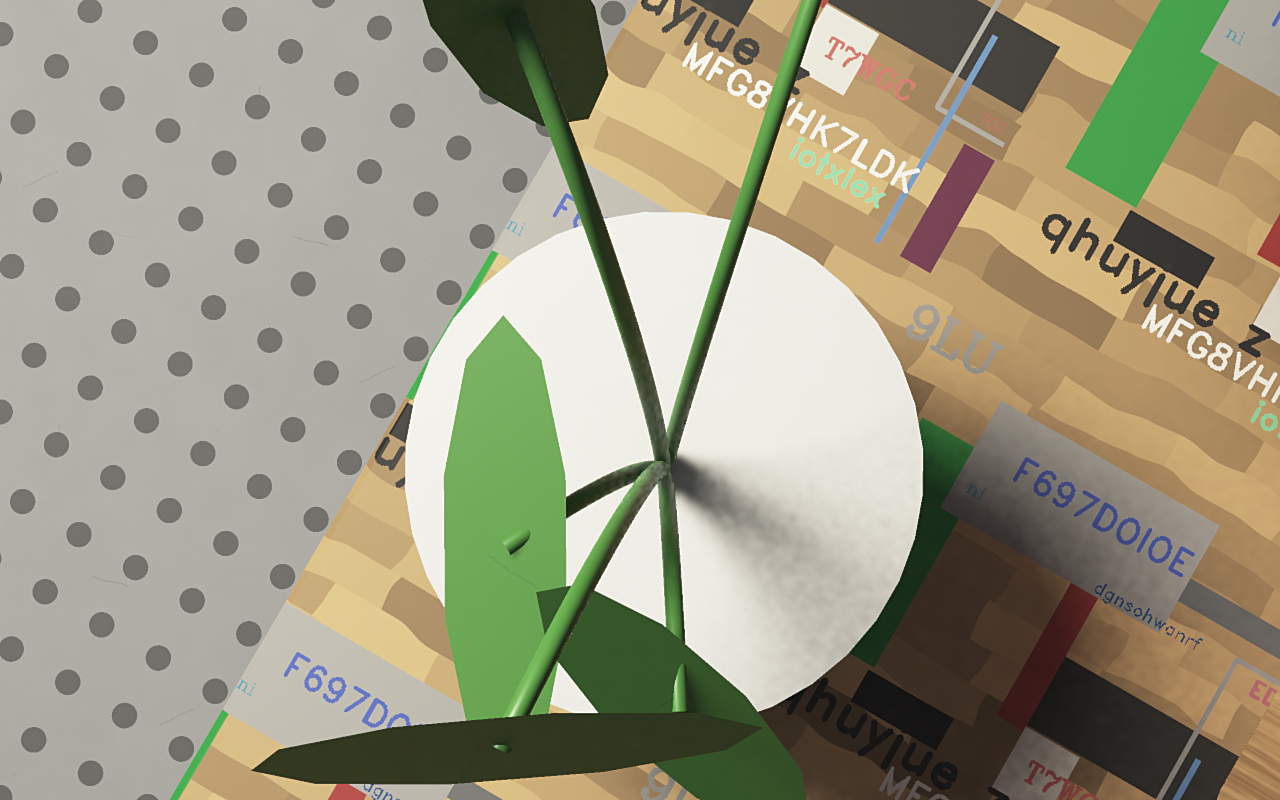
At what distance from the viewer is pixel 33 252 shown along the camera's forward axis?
55.73 inches

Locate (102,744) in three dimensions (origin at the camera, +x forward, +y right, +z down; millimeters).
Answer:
(1396, -271, 173)

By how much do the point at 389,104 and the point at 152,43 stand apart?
12.6 cm

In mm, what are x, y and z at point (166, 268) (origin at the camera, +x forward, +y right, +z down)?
(1415, -241, -67)

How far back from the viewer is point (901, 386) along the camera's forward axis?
27.20 inches

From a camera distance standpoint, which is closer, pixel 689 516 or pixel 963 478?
pixel 689 516

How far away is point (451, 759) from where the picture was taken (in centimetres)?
47.8

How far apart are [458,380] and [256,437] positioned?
732 millimetres

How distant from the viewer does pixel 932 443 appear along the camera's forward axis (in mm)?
806

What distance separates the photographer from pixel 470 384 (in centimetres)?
56.0

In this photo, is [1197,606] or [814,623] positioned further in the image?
[1197,606]

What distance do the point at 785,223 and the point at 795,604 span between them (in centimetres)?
16.1

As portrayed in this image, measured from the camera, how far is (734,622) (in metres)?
0.686

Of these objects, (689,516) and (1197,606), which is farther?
(1197,606)

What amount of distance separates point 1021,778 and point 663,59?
0.234 meters

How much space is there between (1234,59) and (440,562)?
11.53 inches

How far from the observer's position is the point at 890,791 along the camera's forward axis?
798 mm

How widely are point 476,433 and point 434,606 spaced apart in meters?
0.250

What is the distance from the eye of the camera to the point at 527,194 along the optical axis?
2.668ft

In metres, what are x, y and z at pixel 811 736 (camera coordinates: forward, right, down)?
(0.800, 0.049, 0.097)

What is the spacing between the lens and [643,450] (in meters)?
0.690
